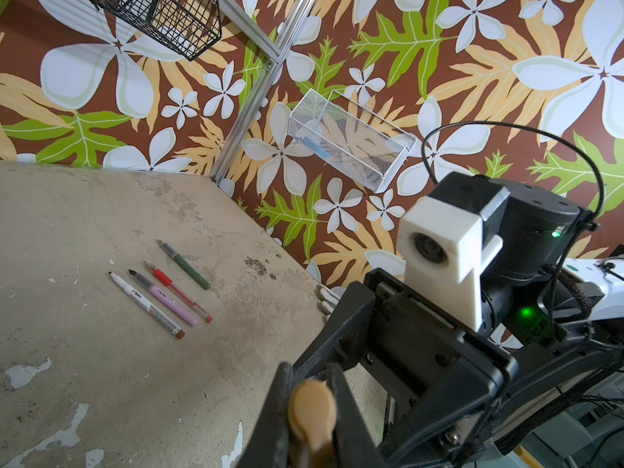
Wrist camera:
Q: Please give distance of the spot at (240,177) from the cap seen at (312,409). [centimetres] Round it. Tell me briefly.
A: Close to 85 centimeters.
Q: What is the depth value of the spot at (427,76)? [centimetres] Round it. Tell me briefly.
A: About 62 centimeters.
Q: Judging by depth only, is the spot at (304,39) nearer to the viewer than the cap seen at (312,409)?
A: No.
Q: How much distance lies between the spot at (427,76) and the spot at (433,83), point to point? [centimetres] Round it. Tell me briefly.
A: About 2 centimeters.
